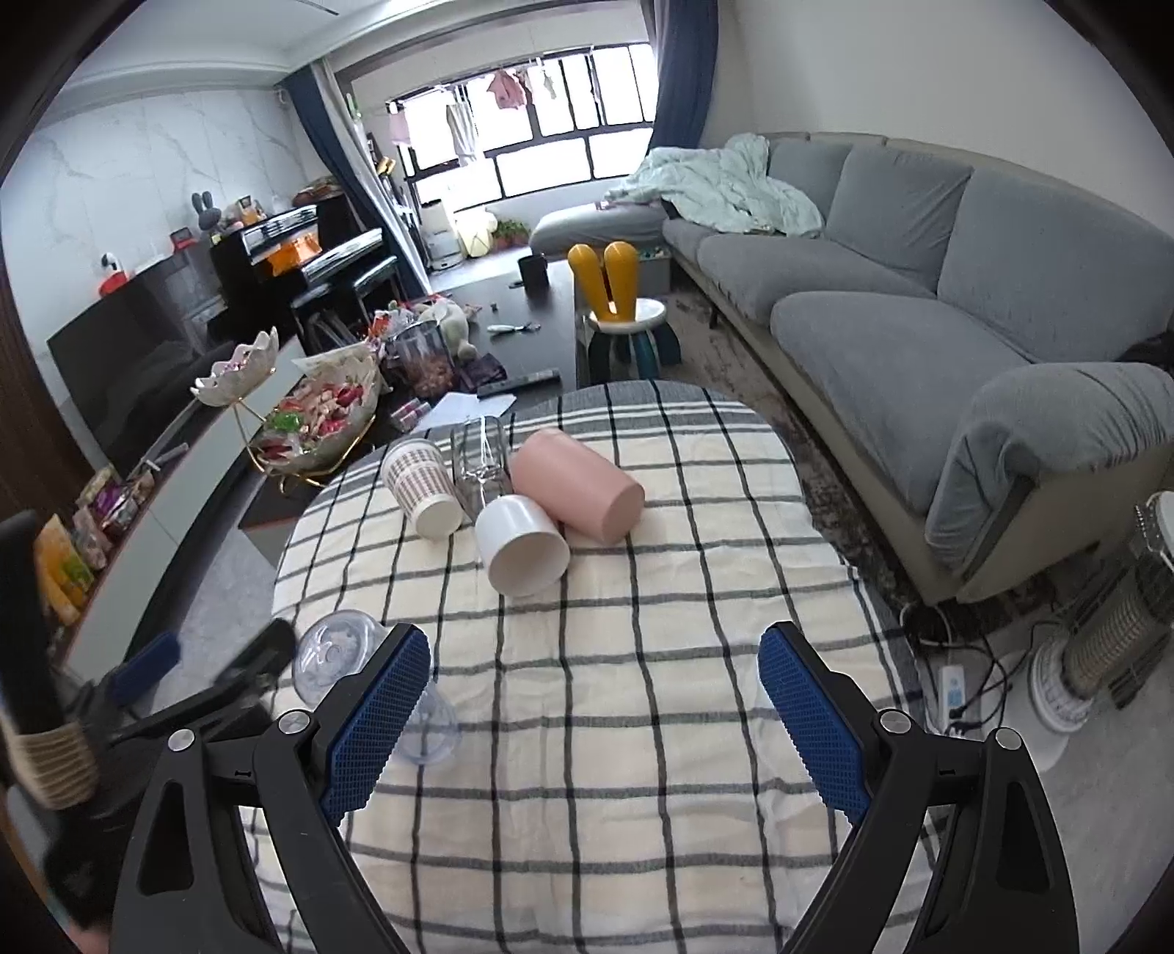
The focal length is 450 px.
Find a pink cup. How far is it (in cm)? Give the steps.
Position in the image: (577, 485)
Opposite edges: (520, 448), (634, 524)
Size in the image = sqrt((634 - 520)^2 + (524 - 448)^2) = 137 px
True size ≈ 11.9 cm
Depth = focal length * true size / size in the image = 450 * 11.9 / 137 = 39.1 cm
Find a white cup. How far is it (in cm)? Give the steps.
Position in the image: (523, 548)
Opposite edges: (496, 498), (541, 589)
Size in the image = sqrt((541 - 496)^2 + (589 - 498)^2) = 102 px
True size ≈ 8.3 cm
Depth = focal length * true size / size in the image = 450 * 8.3 / 102 = 36.6 cm
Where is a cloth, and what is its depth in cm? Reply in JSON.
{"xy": [544, 836], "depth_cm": 22.6}
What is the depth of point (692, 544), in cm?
37.4
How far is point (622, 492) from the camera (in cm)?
35.6
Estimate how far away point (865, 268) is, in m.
1.096
